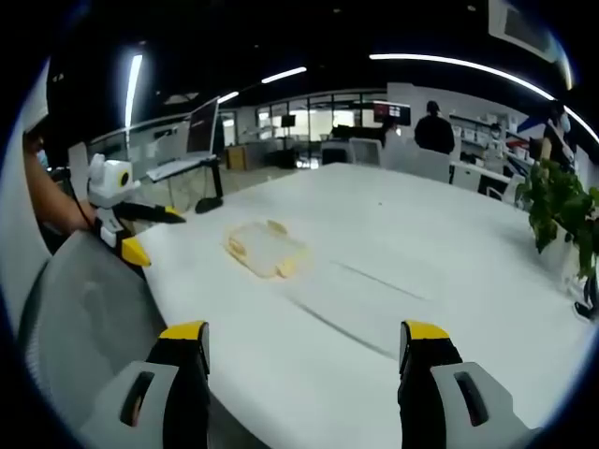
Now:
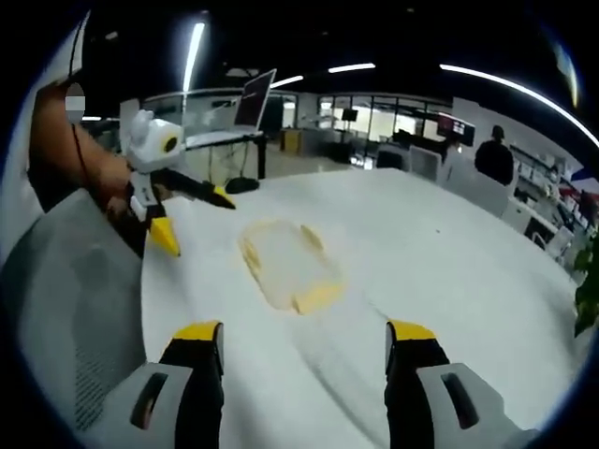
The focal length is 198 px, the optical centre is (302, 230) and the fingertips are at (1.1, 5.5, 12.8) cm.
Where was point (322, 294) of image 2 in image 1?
[296, 262]
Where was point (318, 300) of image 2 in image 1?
[295, 266]
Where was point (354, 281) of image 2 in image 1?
[318, 249]
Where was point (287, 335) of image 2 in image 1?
[278, 293]
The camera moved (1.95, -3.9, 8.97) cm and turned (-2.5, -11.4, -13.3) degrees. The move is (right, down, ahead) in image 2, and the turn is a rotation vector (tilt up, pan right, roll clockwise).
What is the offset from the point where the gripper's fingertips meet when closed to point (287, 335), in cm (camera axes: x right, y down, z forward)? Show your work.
Same point in image 1: (278, 293)
Lens distortion: too large to triangulate
Depth ≈ 18.9 cm
Right of the camera ≈ -1.6 cm
Down from the camera ≈ 11.2 cm
Offset = (right, down, depth) − fingertips = (-1.6, 11.2, 18.9) − (1.1, 5.5, 12.8) = (-2.7, 5.7, 6.1) cm
If I closed now, would that point be between the fingertips? no
